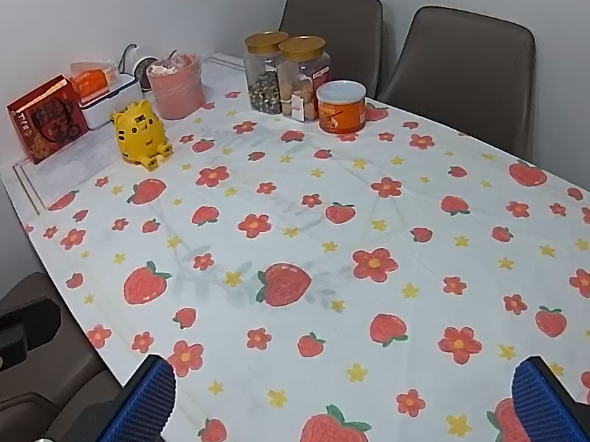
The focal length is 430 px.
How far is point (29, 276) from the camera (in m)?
1.02
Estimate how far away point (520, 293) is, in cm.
58.5
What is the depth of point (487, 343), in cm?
53.2
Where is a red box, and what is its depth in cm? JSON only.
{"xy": [48, 119], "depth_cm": 86.1}
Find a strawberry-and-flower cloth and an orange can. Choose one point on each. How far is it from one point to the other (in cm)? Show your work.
Strawberry-and-flower cloth: pixel (345, 302), depth ≈ 59.0 cm
Orange can: pixel (342, 100), depth ≈ 83.4 cm
Gap in the image plane ≈ 36.7 cm
Depth gap = 83.4 - 59.0 = 24.4 cm
Distance = sqrt(gap in the image plane^2 + depth gap^2) = sqrt(36.7^2 + 24.4^2) = 44.1 cm
